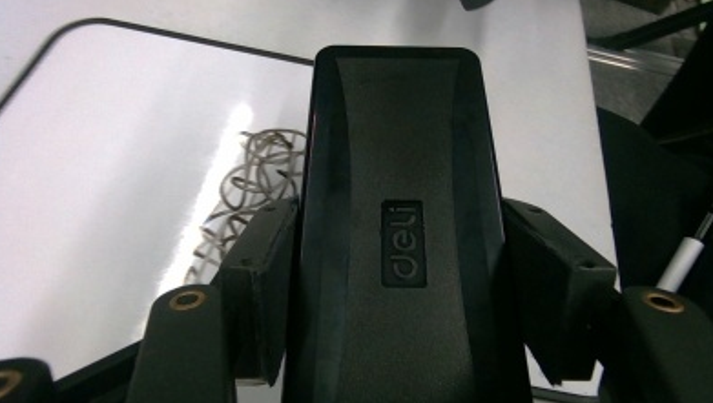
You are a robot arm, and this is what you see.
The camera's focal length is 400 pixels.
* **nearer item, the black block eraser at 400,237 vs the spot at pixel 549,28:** The black block eraser at 400,237.
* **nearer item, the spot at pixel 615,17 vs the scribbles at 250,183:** The scribbles at 250,183.
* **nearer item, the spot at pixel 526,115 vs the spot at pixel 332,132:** The spot at pixel 332,132.
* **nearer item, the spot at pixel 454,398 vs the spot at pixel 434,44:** The spot at pixel 454,398.
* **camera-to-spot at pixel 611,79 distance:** 46.7 inches.
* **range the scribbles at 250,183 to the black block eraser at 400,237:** 3.5 inches.
